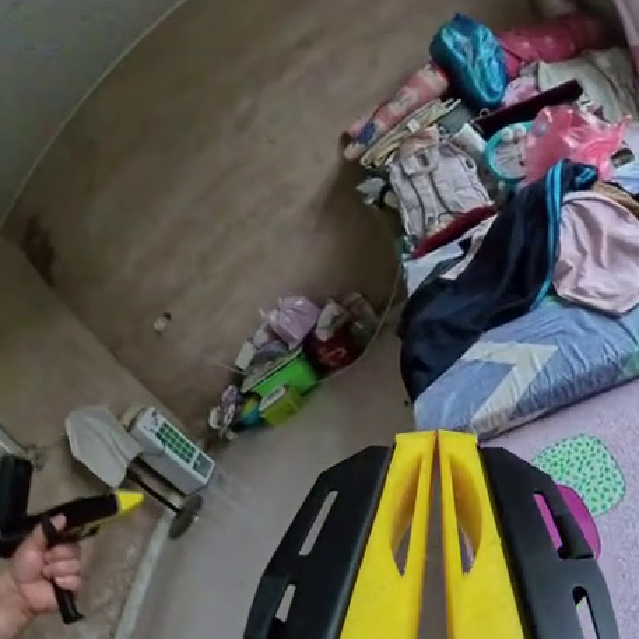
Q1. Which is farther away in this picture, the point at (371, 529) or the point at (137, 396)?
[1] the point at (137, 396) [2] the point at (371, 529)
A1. 1

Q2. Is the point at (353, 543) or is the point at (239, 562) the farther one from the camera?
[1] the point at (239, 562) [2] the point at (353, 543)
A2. 1

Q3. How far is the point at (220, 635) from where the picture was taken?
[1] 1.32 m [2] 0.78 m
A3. 1

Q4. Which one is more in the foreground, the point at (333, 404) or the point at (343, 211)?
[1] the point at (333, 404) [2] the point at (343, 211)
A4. 1

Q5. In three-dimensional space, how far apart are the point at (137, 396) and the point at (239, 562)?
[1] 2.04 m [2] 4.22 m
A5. 1

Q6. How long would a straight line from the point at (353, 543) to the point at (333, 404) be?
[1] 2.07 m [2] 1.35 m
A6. 1

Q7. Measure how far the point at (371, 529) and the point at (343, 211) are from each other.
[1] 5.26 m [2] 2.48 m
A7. 2

